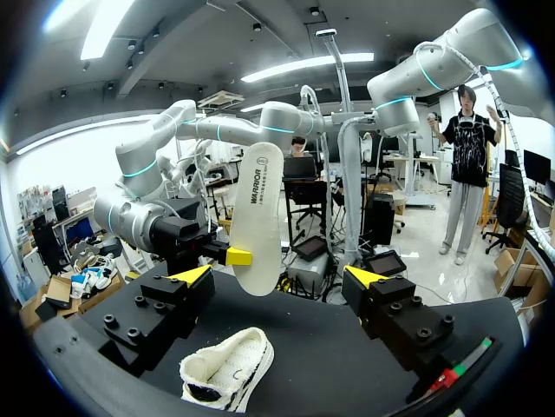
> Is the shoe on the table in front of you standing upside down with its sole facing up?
No, its opening faces up.
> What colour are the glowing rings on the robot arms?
Light blue.
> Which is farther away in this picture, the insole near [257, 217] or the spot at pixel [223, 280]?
the spot at pixel [223, 280]
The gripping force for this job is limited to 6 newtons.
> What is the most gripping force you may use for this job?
I may use at most 6 newtons of gripping force.
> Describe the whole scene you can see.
A white insole is held upright by a gripper with a yellow tip above a dark table, where a white shoe is lying. Pale robot arms stretch across the view. Behind them is a busy workshop or office with chairs, desks, boxes and a couple of people.
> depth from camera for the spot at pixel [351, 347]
0.241 m
